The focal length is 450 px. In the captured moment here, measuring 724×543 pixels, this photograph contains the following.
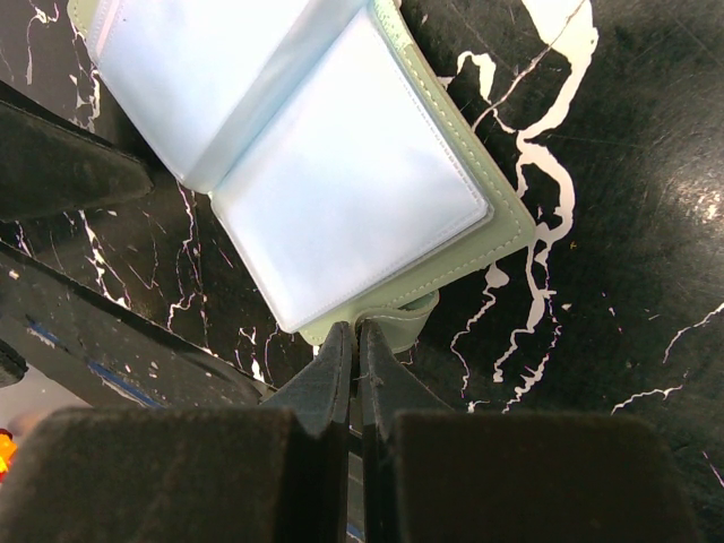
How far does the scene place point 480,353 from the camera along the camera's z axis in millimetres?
152

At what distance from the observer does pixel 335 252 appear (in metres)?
0.140

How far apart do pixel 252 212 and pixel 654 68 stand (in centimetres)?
12.1

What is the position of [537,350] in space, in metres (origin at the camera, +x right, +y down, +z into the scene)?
(0.056, 0.024, 0.141)

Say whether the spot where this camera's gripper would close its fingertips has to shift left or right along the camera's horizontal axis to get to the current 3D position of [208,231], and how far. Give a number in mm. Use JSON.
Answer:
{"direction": "left", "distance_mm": 65}

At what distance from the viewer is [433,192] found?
0.374 feet

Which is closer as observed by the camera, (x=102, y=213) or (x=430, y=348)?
(x=430, y=348)

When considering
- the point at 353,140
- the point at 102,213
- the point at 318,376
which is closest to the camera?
the point at 318,376

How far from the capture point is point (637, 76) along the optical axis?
0.322 ft

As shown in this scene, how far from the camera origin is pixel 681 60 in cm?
9.4

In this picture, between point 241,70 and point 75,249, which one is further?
point 75,249

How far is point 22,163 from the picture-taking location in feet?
0.547

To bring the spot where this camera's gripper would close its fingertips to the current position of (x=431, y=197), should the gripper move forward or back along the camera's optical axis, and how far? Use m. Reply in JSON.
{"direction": "back", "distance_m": 0.034}

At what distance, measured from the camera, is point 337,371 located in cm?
10.0

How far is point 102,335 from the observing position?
30.0cm

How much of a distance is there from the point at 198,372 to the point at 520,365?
0.189 meters

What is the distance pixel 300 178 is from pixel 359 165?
0.076ft

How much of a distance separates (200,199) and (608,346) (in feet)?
0.525

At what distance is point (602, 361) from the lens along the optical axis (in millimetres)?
132

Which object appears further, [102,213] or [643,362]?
[102,213]

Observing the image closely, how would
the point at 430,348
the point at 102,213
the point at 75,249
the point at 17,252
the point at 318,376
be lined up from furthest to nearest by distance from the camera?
1. the point at 17,252
2. the point at 75,249
3. the point at 102,213
4. the point at 430,348
5. the point at 318,376

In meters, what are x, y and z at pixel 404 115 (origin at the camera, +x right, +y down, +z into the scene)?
(0.011, -0.040, 0.112)

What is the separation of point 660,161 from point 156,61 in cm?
15.1

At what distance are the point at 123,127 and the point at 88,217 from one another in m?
0.071

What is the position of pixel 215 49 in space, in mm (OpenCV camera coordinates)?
(-44, -68, 133)

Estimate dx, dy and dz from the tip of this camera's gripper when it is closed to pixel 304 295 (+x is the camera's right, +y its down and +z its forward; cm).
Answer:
(-1.8, -1.3, 0.5)

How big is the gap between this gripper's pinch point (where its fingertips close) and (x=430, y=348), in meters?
0.030
